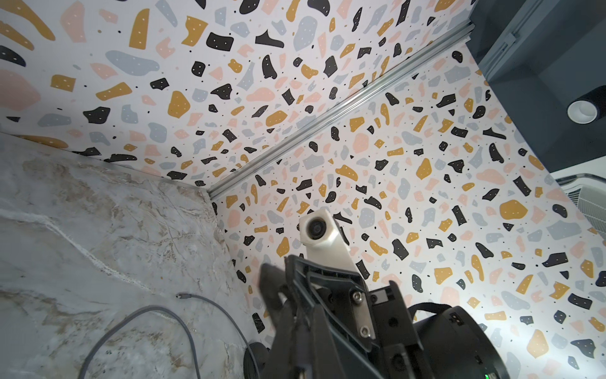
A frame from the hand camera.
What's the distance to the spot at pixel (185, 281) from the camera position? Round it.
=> ~47 cm.
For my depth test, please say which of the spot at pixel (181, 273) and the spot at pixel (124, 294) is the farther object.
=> The spot at pixel (181, 273).
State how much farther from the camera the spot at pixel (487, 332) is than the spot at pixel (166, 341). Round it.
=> ~21 cm.
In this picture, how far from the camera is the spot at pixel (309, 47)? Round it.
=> ~45 cm.
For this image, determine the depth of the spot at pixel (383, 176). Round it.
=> ~68 cm.
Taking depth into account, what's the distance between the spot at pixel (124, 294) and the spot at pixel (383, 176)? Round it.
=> ~68 cm.
